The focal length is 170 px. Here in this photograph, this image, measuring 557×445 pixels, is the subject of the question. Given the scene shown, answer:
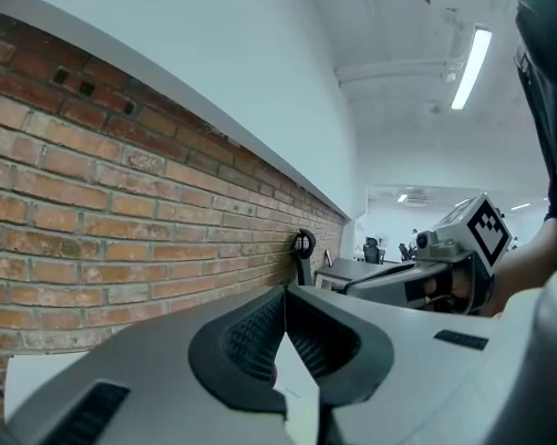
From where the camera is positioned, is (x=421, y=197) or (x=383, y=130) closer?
(x=383, y=130)

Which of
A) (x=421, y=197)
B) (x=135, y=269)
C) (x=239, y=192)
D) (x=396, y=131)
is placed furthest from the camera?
(x=421, y=197)

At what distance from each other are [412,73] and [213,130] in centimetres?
196.8

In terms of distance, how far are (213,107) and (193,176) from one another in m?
0.22

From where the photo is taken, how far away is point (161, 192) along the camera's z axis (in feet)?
1.32

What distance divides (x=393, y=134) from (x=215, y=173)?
333.7 cm

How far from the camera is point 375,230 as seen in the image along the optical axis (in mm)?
5526

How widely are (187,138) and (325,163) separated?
3.094ft

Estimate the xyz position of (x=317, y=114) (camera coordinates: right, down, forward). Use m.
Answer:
(0.250, -0.694, 0.936)

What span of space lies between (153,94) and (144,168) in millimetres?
208

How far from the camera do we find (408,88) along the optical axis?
4.635 ft

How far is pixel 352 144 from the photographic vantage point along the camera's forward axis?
2.29 m

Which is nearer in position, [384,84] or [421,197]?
[384,84]

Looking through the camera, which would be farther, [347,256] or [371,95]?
[347,256]

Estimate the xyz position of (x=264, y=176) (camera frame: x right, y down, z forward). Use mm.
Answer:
(-71, -222, 788)

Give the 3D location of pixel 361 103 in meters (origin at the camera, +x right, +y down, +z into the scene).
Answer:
(1.248, -1.767, 1.988)

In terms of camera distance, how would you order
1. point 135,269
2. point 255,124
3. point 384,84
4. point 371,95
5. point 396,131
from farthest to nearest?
point 396,131, point 371,95, point 384,84, point 255,124, point 135,269

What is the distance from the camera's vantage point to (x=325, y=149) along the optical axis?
3.659ft

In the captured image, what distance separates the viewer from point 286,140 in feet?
2.14

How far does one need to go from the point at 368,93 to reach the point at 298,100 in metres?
1.94

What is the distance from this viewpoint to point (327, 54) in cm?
106.5

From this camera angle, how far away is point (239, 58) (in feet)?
1.20

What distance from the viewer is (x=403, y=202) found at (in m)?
5.04
